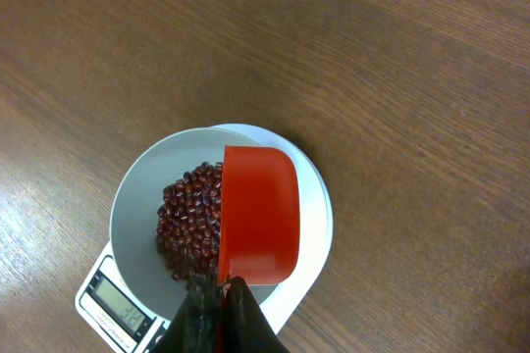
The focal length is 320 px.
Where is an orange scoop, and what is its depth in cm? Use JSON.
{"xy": [259, 246], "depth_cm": 11.4}
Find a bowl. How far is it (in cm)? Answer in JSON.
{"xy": [193, 146], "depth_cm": 21.8}
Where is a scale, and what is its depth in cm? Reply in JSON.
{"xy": [128, 325], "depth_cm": 26.1}
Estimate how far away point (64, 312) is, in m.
0.297
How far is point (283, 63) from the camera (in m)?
0.291
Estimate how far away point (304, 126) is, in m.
0.274
